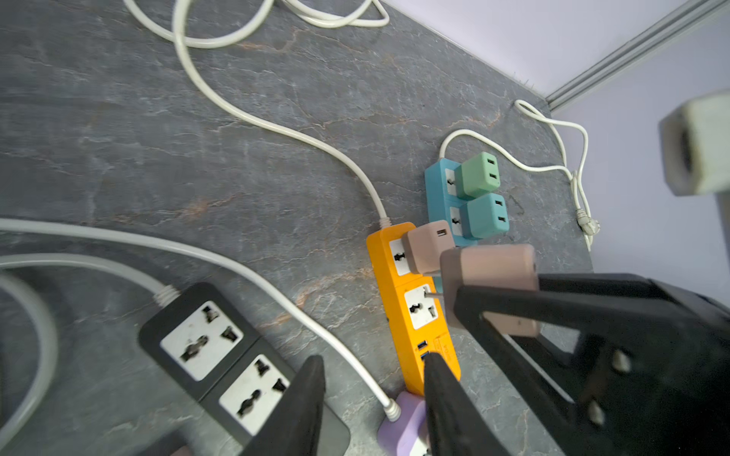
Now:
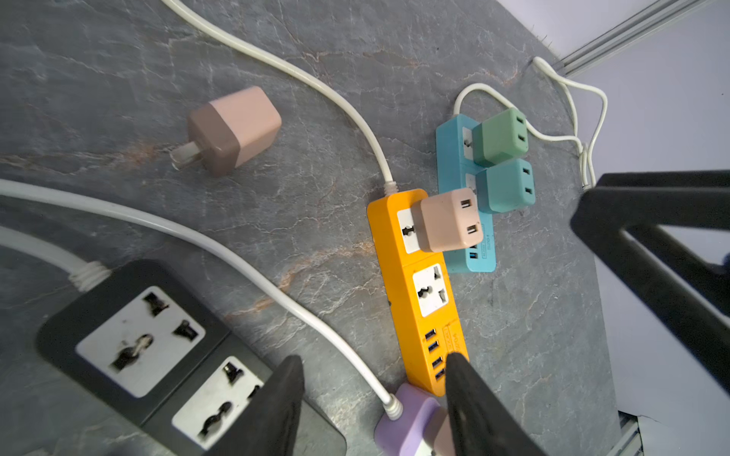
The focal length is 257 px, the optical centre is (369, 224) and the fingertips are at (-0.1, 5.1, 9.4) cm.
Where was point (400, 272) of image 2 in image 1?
[393, 292]
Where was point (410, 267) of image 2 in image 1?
[401, 287]
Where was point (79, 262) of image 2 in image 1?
[160, 285]
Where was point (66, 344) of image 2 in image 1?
[154, 340]
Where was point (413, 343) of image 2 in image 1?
[407, 353]
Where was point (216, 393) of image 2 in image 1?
[250, 382]
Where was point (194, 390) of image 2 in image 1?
[234, 378]
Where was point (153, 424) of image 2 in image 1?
[207, 401]
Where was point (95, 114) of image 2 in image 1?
[170, 183]
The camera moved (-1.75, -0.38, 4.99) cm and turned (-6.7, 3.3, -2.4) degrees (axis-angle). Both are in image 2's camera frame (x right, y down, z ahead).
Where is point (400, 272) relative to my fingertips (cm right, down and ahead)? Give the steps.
Match in image 1: (393, 292)
Lens distortion: small
Corrected for the turn = (393, 292) rotated by (6.7, -3.3, 2.4) degrees = (376, 261)
Parallax in x = 376 - 400 = -24 px
Pixels from centre = 376 - 369 = 7 px
Depth = (focal length * move right - pixels from centre * move ahead) / parallax = (257 * (-1.75) - 7 * 4.99) / (-24) = (-449.75 - 34.93) / (-24) = -484.68 / (-24) = 20.2 cm
Right of the camera ~ 2.5 cm
Down from the camera ~ 3.6 cm
Offset = (right, down, depth) - fingertips = (2.5, 3.6, 20.2) - (-0.1, 5.1, 9.4) = (2.6, -1.5, 10.8) cm
Between the fingers? no
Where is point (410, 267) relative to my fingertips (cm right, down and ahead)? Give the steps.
Match in image 1: (401, 287)
Lens distortion: small
Corrected for the turn = (401, 287) rotated by (6.7, -3.3, 2.4) degrees = (384, 257)
Parallax in x = 384 - 410 = -26 px
Pixels from centre = 384 - 369 = 15 px
Depth = (focal length * move right - pixels from centre * move ahead) / parallax = (257 * (-1.75) - 15 * 4.99) / (-26) = (-449.75 - 74.85) / (-26) = -524.6 / (-26) = 20.2 cm
Right of the camera ~ 3.2 cm
Down from the camera ~ 3.2 cm
Offset = (right, down, depth) - fingertips = (3.2, 3.2, 20.2) - (-0.1, 5.1, 9.4) = (3.3, -1.9, 10.8) cm
Between the fingers? no
